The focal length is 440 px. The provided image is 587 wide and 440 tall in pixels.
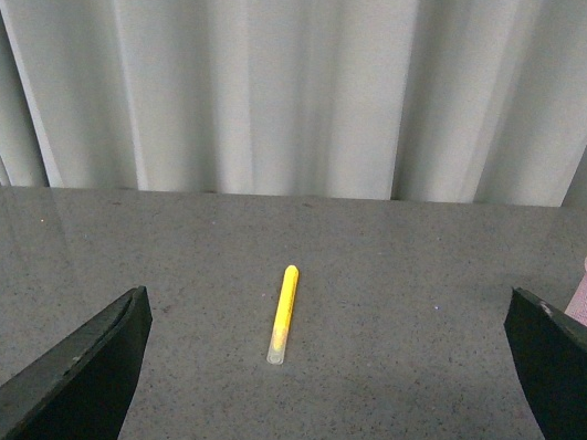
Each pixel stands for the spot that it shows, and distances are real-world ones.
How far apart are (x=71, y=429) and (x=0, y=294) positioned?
1.615ft

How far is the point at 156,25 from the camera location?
539 mm

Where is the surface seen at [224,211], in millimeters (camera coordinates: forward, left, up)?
(633, 99, 12)

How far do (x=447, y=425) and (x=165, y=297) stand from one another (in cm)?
30.1

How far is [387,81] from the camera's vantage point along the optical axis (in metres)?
0.577

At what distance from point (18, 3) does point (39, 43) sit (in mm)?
48

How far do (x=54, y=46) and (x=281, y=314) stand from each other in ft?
1.455

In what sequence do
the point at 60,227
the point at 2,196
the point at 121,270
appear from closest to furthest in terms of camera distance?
the point at 121,270
the point at 60,227
the point at 2,196

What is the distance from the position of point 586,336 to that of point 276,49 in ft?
1.769

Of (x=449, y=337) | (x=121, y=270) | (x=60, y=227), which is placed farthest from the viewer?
(x=60, y=227)

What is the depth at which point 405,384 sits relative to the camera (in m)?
0.400

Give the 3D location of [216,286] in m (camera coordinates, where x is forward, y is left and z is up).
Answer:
(0.497, 0.087, -0.075)

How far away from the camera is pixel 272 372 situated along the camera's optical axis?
40.3 cm

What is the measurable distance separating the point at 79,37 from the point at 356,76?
36.7 centimetres

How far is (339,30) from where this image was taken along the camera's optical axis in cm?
55.6

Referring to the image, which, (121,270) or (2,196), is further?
(2,196)

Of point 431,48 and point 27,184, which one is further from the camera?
point 27,184

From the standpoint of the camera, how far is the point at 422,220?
638 millimetres

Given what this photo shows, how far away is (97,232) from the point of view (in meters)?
0.575

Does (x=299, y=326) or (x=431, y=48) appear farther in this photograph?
(x=431, y=48)

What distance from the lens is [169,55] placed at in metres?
0.565

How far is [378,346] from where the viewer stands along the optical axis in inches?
17.14

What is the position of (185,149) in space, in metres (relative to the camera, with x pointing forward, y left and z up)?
(0.646, 0.160, 0.104)
